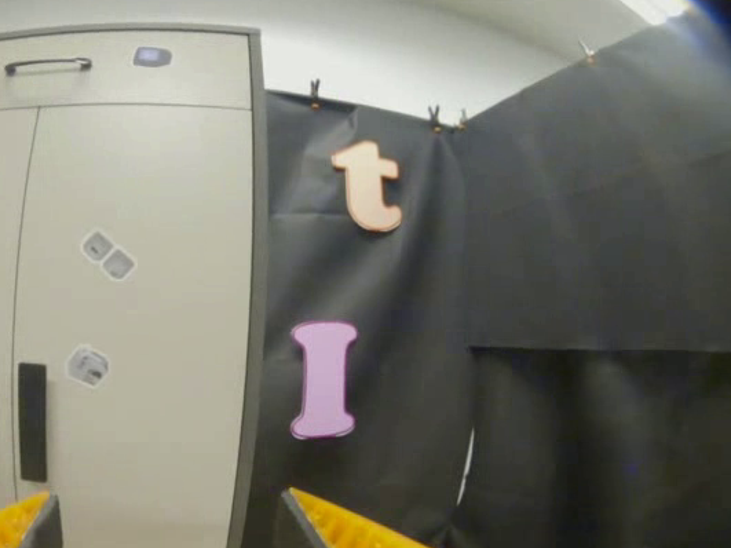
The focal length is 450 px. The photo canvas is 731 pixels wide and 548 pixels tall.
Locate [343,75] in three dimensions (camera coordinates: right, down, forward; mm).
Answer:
(0, -701, 1285)

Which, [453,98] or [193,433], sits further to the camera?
[453,98]

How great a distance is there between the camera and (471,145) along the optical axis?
1.327 meters

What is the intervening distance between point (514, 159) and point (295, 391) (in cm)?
93.5

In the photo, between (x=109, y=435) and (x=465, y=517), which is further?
(x=465, y=517)

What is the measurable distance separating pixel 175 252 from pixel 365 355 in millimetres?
728

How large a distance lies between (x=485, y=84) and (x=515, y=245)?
825 millimetres

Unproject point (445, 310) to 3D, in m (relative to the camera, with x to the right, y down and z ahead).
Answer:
(0.227, 0.104, 1.221)

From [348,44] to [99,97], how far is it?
115.1 cm

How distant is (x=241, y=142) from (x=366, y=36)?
1.218 m

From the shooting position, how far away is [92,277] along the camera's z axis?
0.384m

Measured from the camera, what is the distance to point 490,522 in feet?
3.423

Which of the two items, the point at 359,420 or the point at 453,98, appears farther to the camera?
the point at 453,98

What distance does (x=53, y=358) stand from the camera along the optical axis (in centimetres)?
35.3

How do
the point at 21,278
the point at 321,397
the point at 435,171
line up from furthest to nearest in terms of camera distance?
the point at 435,171 → the point at 321,397 → the point at 21,278

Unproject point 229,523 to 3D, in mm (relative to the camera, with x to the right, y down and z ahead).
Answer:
(-128, 320, 411)

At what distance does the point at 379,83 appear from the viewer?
1.337m

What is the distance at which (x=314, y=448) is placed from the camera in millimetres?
994

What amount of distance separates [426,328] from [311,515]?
1.073 meters

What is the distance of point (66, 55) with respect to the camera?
41.6 centimetres

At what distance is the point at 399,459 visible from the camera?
1104mm

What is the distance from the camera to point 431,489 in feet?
3.734

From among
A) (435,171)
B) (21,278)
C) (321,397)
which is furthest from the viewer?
(435,171)
